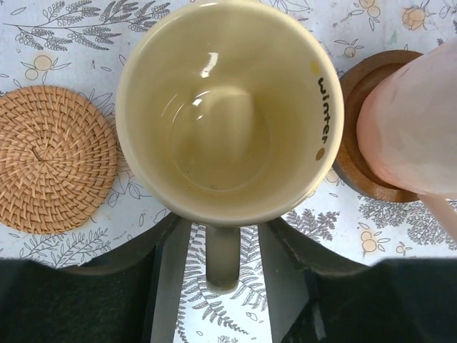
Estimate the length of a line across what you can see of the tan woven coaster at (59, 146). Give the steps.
Physical size ≈ 9.7 cm
Edge pixels: (58, 88), (58, 232)
Size in pixels = 232 - 88 = 144 px
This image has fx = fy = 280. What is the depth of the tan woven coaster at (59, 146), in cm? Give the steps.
Distance = focal length * physical size / size in pixels = 280 * 9.7 / 144 = 18.9 cm
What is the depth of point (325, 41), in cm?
20.4
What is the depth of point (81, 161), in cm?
18.5
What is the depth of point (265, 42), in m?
0.107
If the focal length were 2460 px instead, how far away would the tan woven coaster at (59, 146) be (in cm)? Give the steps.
Distance = focal length * physical size / size in pixels = 2460 * 9.7 / 144 = 165.7 cm
